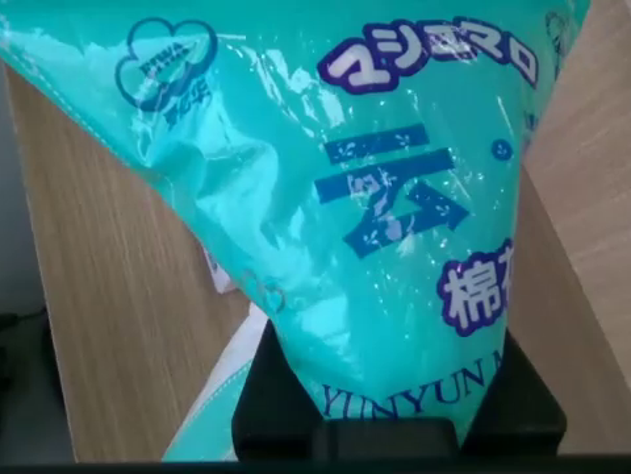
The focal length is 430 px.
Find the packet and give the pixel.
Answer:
(343, 198)

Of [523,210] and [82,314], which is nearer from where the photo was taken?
[82,314]

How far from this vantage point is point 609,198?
0.384m

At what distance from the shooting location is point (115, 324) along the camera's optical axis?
0.303m

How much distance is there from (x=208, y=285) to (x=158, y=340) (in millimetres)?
52

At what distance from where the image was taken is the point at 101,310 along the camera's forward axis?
0.999 ft

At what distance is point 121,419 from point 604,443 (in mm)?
406

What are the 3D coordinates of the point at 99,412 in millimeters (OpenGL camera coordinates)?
(-141, -115, -284)

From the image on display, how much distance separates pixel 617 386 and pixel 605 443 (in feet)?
0.185

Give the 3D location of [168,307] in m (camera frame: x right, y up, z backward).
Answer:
(-0.106, -0.051, -0.315)

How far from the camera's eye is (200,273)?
0.329m

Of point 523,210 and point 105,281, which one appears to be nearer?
point 105,281

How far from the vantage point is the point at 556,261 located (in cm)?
42.9

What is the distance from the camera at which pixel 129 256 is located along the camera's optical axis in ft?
1.052

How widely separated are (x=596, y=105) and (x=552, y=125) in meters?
0.049

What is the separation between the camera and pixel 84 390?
0.286 metres

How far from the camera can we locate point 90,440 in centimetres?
27.8
